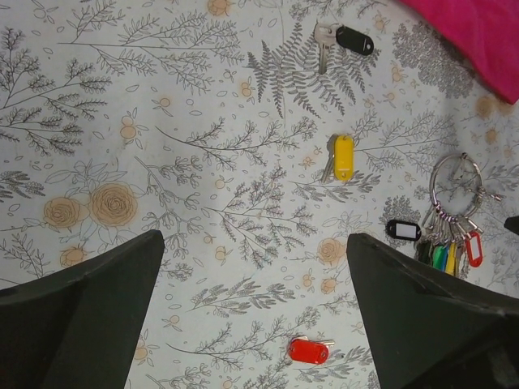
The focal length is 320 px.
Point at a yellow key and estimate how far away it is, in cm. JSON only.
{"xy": [343, 164], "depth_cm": 33.8}
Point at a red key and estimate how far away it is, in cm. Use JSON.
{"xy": [306, 352], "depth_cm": 33.5}
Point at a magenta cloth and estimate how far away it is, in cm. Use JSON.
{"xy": [482, 27], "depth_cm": 37.5}
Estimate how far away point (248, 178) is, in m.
0.312
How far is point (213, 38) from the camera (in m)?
0.296
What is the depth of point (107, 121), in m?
0.271
